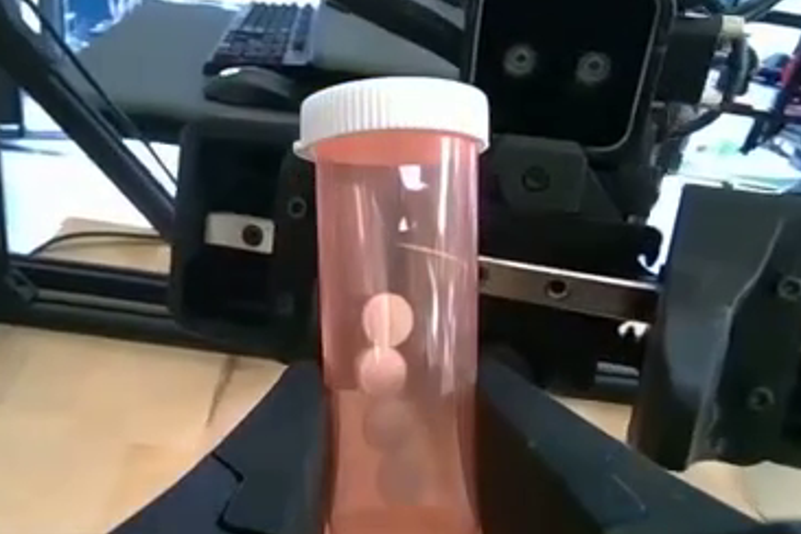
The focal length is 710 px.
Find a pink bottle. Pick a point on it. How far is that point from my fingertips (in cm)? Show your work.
Where the fingertips would meet: at (400, 392), depth ≈ 10.9 cm
Pink bottle: at (392, 141), depth ≈ 9.4 cm
Forward = object depth − fingertip depth = 9.4 − 10.9 = -1.5 cm
Right of the fingertips ≈ -0.2 cm
Down from the fingertips ≈ -3.6 cm
Straight-line distance = √(forward² + right² + down²) = √((-1.5)² + (-0.2)² + (-3.6)²) = 3.9 cm
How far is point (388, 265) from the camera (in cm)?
9.4
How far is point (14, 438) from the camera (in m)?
0.43
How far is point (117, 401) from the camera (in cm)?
47.1
